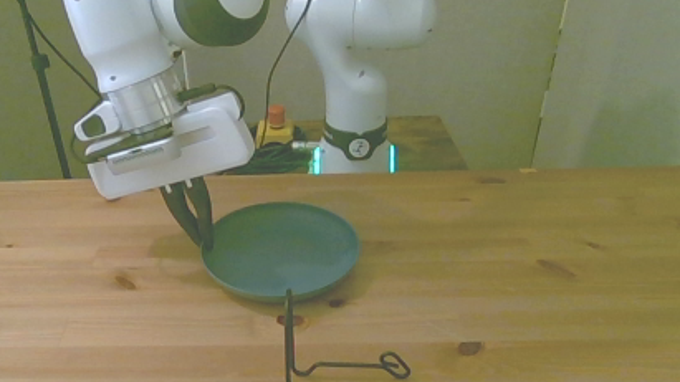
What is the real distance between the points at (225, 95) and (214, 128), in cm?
3.8
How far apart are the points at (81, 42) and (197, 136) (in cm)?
15.7
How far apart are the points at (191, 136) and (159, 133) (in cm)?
3.5
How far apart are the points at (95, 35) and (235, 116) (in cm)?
17.0
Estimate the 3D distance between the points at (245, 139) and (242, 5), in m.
0.15
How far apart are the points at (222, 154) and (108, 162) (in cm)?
14.4
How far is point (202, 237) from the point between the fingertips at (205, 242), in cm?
1.7
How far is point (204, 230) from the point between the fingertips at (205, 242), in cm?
2.5
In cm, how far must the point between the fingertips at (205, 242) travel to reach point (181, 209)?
5.7
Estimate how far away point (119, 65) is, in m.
0.68
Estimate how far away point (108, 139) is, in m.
0.74
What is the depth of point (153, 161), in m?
0.75
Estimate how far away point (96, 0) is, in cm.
65.5
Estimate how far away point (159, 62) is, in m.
0.70
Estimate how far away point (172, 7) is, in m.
0.67
